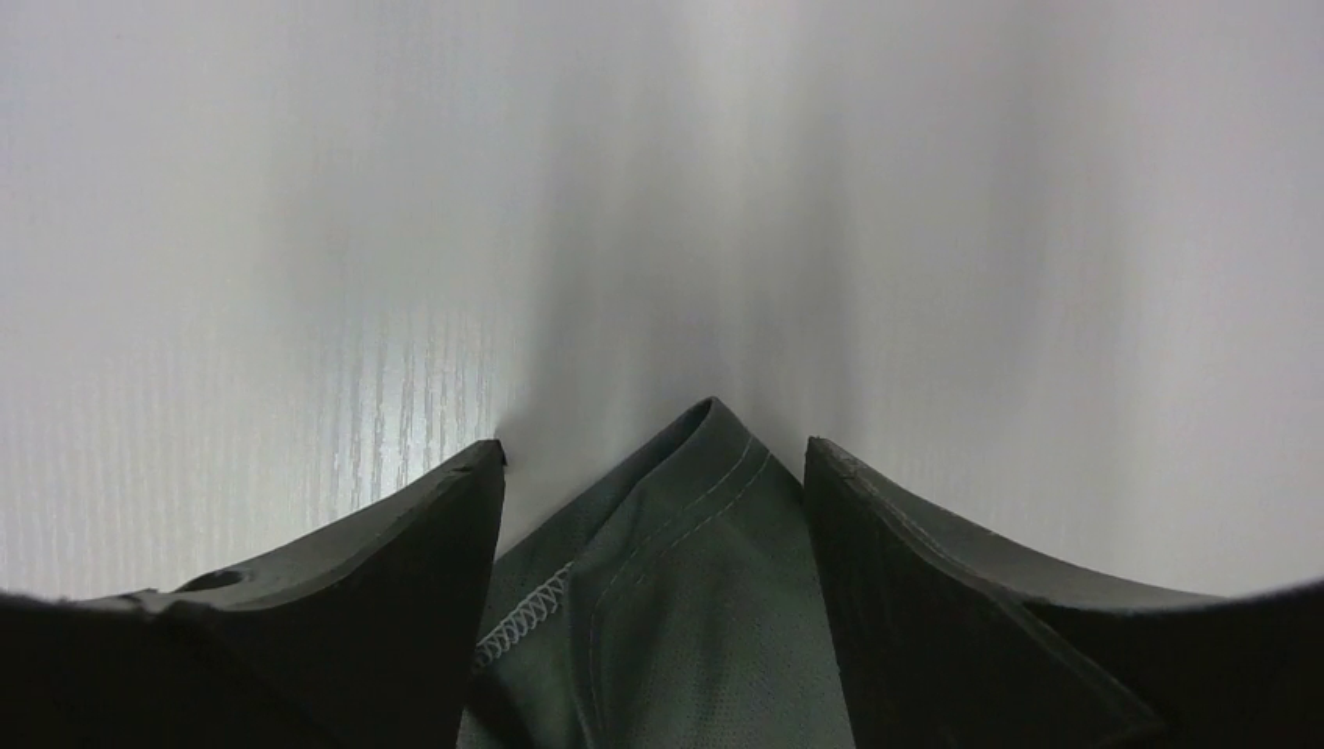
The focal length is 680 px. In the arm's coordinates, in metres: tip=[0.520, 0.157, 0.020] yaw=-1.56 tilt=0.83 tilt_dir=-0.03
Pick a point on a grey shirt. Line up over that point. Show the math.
Grey shirt: pixel (686, 593)
Going straight down, the gripper lands at: (653, 453)
Error right in the image ~ 0.008 m
Error up in the image ~ -0.032 m
Image right, in the arm's axes = (cos(yaw), sin(yaw)) = (cos(-1.56), sin(-1.56)) = (0.011, -1.000)
Image up, in the arm's axes = (-sin(yaw), cos(yaw)) = (1.000, 0.011)
Move = error right * image right + error up * image up = 0.008 * (0.011, -1.000) + (-0.032) * (1.000, 0.011) = (-0.032, -0.008) m
New position = tip + move = (0.520, 0.157) + (-0.032, -0.008) = (0.488, 0.149) m
Distance to move = sqrt((-0.032)**2 + (-0.008)**2) = 0.033 m
Lined up to begin with (within 0.02 m)? 0.033 >= 0.02, so no
